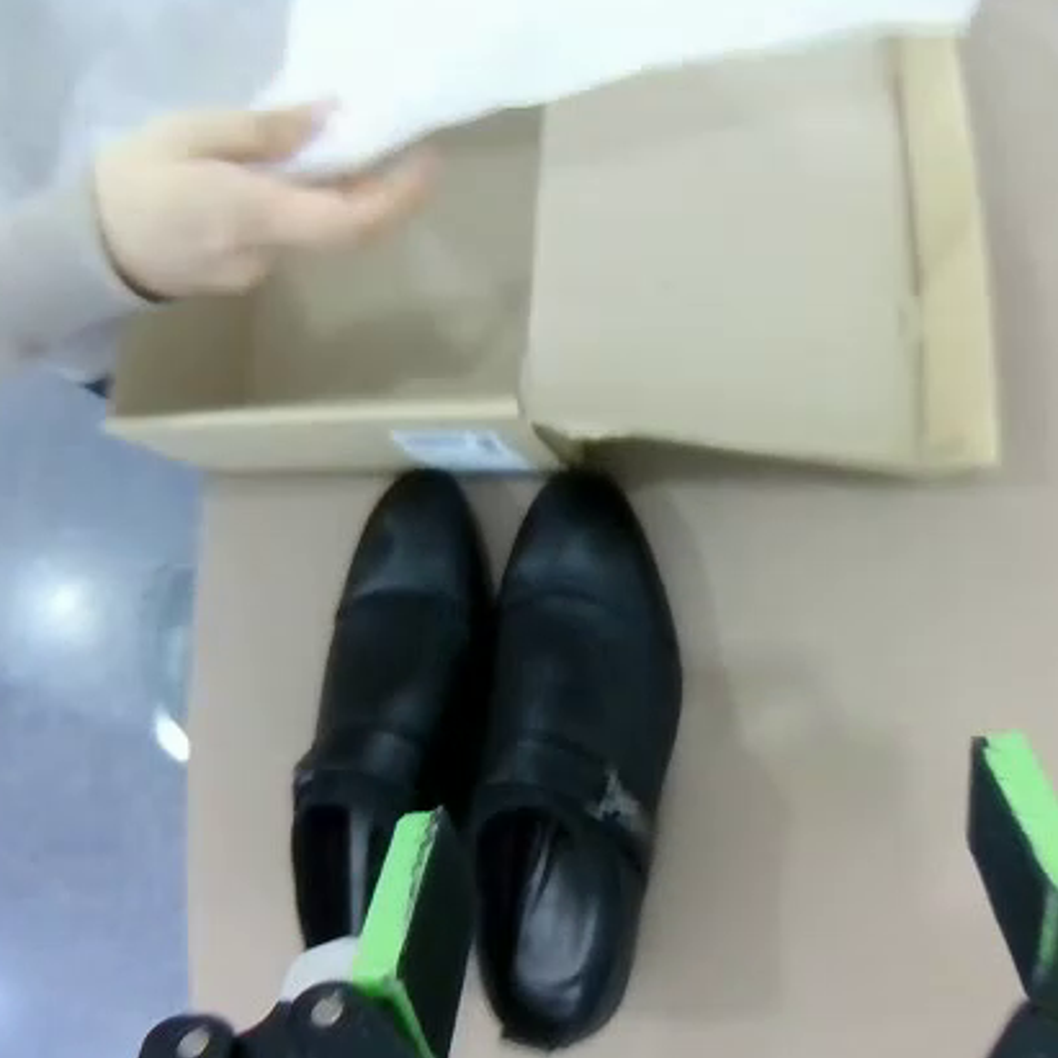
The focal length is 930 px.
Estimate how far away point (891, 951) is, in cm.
42.4
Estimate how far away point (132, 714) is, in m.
1.566
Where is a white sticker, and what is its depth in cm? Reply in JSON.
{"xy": [451, 451], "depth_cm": 42.9}
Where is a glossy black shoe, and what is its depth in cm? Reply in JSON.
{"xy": [585, 683], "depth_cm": 41.6}
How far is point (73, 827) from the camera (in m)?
1.584
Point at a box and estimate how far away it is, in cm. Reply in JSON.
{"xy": [727, 258], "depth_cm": 40.1}
